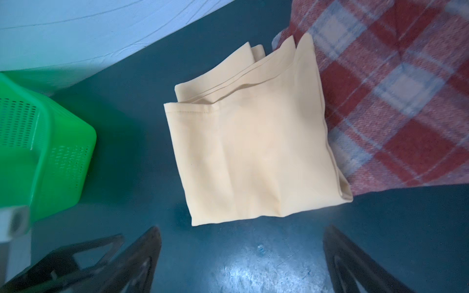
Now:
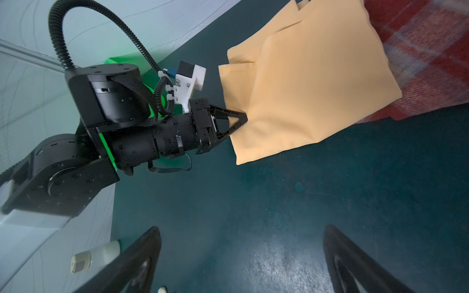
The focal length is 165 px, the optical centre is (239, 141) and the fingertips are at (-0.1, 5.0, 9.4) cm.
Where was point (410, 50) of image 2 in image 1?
[357, 138]
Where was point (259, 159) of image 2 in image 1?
[220, 222]
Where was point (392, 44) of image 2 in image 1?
[342, 130]
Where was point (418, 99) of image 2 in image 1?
[364, 187]
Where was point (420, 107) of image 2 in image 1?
[366, 193]
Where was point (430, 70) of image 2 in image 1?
[374, 163]
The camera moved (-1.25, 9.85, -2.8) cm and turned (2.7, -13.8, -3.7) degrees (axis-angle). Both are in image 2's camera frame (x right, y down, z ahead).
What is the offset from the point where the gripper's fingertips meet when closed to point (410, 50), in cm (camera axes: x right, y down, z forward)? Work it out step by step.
In image 1: (357, 138)
Lens distortion: small
With the camera's turn undone = (357, 138) rotated by (-2.7, 13.8, 3.7) degrees = (431, 157)
Shift in y = 157 - 50 = 107 px
Pixels from centre = 157 - 141 = 16 px
Depth = (focal length * move down - pixels from centre * move ahead) / shift = (165 * 9.85 - 16 * (-2.8)) / 107 = (1625.25 - (-44.8)) / 107 = 1670.05 / 107 = 15.6 cm
Right of the camera: about 16.2 cm
Down from the camera: about -8.2 cm
Offset = (right, down, depth) - fingertips = (16.2, -8.2, 15.6) - (-0.1, 5.0, 9.4) = (16.3, -13.2, 6.2) cm
Between the fingers? no
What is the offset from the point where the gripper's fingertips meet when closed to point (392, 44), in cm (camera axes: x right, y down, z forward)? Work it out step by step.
In image 1: (342, 130)
Lens distortion: small
With the camera's turn undone = (342, 130) rotated by (-2.7, 13.8, 3.7) degrees = (409, 146)
Shift in y = 146 - 44 = 102 px
Pixels from centre = 146 - 141 = 5 px
Depth = (focal length * move down - pixels from centre * move ahead) / shift = (165 * 9.85 - 5 * (-2.8)) / 102 = (1625.25 - (-14)) / 102 = 1639.25 / 102 = 16.1 cm
Right of the camera: about 14.9 cm
Down from the camera: about -8.9 cm
Offset = (right, down, depth) - fingertips = (14.9, -8.9, 16.1) - (-0.1, 5.0, 9.4) = (15.0, -13.9, 6.7) cm
Between the fingers? no
